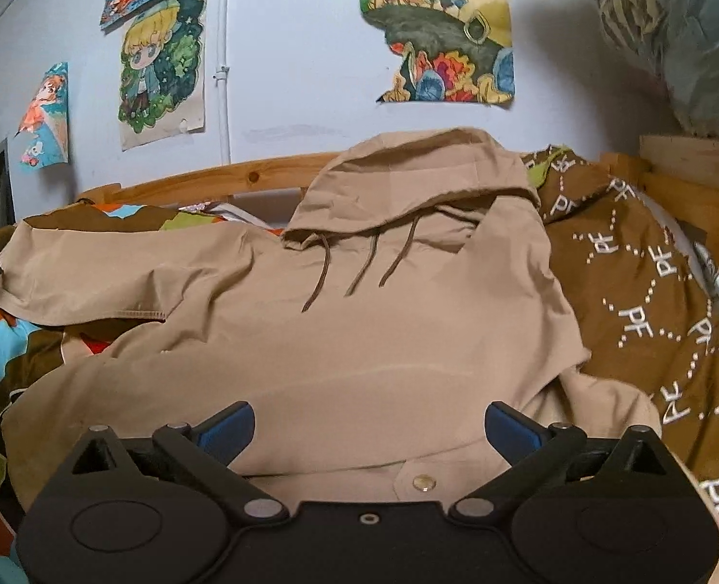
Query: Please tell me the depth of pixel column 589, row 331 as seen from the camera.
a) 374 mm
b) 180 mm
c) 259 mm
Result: c
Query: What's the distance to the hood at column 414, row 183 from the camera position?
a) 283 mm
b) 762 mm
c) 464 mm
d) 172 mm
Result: c
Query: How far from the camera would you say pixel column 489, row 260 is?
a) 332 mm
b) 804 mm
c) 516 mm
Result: a
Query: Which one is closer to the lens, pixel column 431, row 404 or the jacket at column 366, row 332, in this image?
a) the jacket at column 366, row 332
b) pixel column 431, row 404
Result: b
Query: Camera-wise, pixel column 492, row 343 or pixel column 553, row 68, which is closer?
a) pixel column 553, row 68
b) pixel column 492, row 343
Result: b
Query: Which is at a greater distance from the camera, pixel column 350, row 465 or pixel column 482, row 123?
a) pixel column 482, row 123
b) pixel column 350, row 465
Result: a
